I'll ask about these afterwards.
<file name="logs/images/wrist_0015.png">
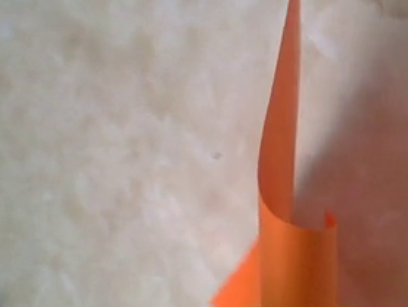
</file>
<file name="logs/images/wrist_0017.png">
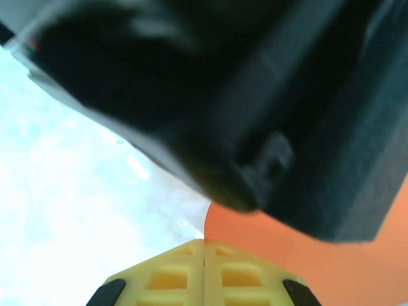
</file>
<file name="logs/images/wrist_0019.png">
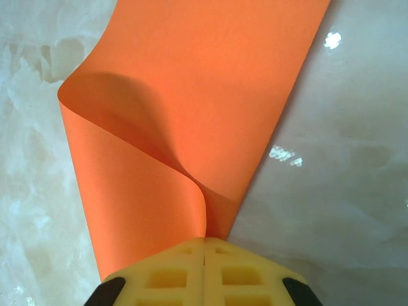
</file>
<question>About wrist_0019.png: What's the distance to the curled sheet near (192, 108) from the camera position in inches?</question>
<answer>3.7</answer>
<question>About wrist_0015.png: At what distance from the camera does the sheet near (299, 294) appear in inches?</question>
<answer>2.7</answer>
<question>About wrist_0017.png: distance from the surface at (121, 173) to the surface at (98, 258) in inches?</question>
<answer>2.1</answer>
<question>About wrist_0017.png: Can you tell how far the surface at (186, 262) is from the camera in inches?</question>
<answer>2.8</answer>
